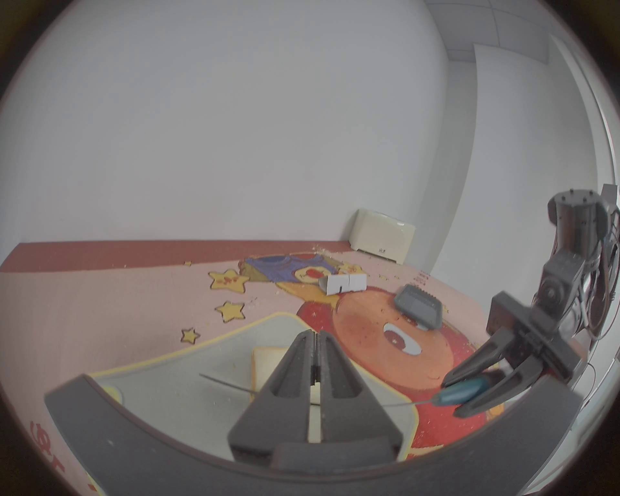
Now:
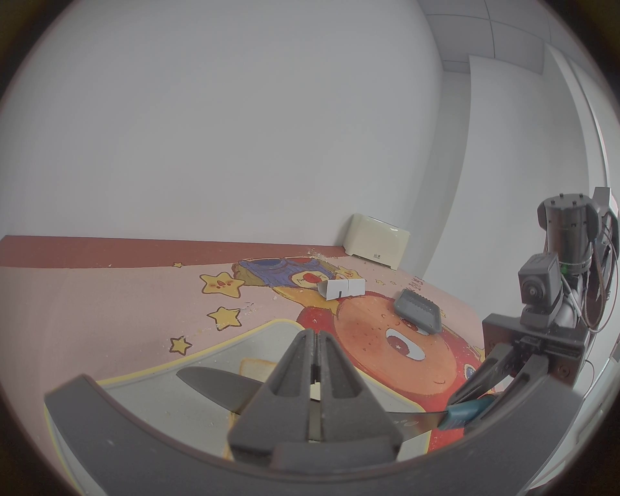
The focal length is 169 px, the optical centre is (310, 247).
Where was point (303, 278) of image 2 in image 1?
[306, 273]
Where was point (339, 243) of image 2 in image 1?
[345, 238]
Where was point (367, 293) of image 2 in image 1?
[369, 288]
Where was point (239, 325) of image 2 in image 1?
[243, 317]
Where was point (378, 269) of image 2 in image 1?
[383, 264]
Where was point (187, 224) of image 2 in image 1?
[195, 224]
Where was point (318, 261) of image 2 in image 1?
[322, 256]
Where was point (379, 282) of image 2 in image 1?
[382, 277]
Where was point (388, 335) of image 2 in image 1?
[385, 330]
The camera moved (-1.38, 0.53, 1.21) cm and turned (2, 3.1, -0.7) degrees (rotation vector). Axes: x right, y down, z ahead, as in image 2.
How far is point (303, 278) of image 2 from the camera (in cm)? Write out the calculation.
Same point in image 1: (306, 273)
Lens distortion: small
Corrected for the turn = (306, 273) rotated by (-2, -3.1, 0.7) degrees = (296, 279)
Parallax in x = 296 - 303 = -7 px, too small to triangulate
Depth by eye ≈ 31.9 cm
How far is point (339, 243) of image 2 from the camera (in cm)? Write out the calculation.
Same point in image 1: (345, 238)
Lens distortion: small
Corrected for the turn = (345, 238) rotated by (-2, -3.1, 0.7) degrees = (336, 244)
Parallax in x = 336 - 339 = -3 px, too small to triangulate
Depth by eye ≈ 68.5 cm
